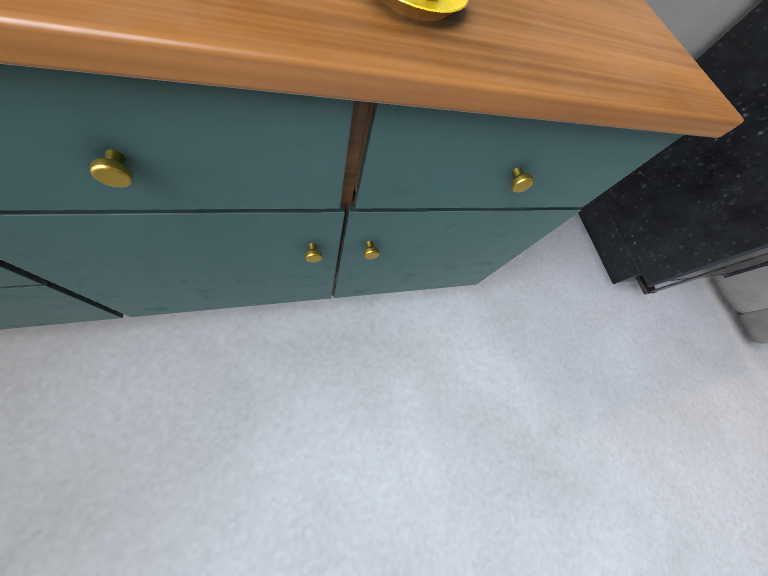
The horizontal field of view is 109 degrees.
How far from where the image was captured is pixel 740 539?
903mm

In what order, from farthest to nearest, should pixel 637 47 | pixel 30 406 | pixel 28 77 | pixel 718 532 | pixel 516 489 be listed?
pixel 718 532
pixel 516 489
pixel 30 406
pixel 637 47
pixel 28 77

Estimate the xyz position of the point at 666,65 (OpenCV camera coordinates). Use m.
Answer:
(0.363, -0.286, 0.353)

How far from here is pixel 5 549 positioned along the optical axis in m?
0.546

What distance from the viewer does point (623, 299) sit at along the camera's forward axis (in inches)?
46.52

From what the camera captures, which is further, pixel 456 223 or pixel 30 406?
pixel 30 406

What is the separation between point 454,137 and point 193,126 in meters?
0.263

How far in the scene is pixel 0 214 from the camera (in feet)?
0.996

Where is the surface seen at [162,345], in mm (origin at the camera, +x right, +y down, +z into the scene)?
(-592, 154, 734)

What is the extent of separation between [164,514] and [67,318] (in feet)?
1.568

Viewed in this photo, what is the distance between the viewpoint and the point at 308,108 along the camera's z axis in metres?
0.253

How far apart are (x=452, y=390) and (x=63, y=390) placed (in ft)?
3.300

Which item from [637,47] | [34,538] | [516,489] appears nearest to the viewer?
[637,47]

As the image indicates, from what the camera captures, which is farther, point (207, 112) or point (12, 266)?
point (12, 266)

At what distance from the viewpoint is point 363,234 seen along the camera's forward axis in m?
0.475

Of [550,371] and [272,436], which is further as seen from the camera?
[550,371]

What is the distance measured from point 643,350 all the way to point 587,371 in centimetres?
31.7

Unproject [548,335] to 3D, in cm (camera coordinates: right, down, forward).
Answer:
(61.5, 17.7, 102.6)

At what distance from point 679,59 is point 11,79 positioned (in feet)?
2.315

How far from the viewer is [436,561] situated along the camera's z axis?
0.697 m

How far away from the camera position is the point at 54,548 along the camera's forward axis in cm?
56.1

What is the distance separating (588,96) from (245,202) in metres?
0.399

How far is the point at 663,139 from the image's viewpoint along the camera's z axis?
1.252 feet
